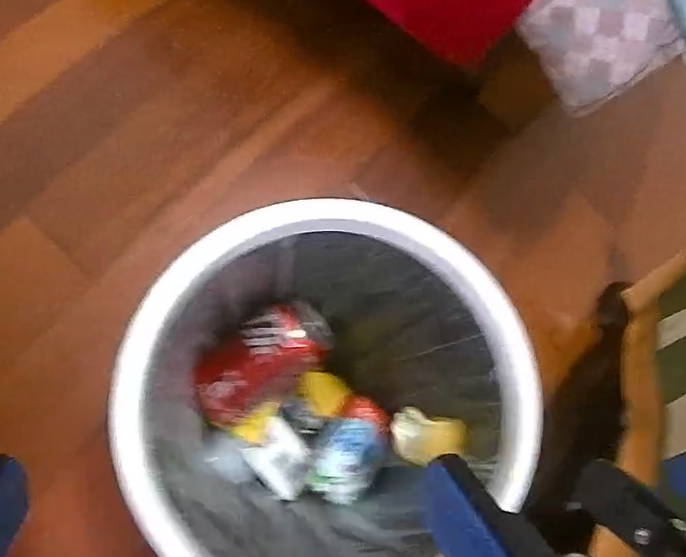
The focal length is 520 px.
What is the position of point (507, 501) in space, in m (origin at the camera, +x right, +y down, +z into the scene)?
(0.107, 0.132, 0.287)

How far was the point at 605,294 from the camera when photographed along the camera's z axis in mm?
710

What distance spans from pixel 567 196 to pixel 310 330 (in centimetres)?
53.4

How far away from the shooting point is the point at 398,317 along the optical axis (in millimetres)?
388

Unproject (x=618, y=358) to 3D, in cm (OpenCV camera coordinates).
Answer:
(42.4, 10.9, 69.8)

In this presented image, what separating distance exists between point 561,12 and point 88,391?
25.47 inches

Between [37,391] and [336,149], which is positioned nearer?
[37,391]

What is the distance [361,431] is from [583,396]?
408 mm

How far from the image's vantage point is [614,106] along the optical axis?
863 millimetres

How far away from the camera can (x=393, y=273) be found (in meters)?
0.35

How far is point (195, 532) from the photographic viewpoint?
255 millimetres

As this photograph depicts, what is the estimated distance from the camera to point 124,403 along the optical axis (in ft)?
0.80

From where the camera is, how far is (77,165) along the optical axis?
539mm

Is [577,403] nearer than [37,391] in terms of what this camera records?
No

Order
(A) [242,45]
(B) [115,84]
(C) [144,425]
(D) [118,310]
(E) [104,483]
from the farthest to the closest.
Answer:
1. (A) [242,45]
2. (B) [115,84]
3. (D) [118,310]
4. (E) [104,483]
5. (C) [144,425]

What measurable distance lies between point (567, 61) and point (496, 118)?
242mm

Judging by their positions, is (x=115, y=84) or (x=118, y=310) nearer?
(x=118, y=310)

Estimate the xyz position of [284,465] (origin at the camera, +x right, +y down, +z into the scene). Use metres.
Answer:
(-0.049, 0.170, 0.446)

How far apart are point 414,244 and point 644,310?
0.45m

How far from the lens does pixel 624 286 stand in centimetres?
72.0

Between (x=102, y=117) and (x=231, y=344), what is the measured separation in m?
0.36

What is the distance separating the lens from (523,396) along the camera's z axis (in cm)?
31.0

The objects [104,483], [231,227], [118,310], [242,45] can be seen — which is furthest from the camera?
[242,45]
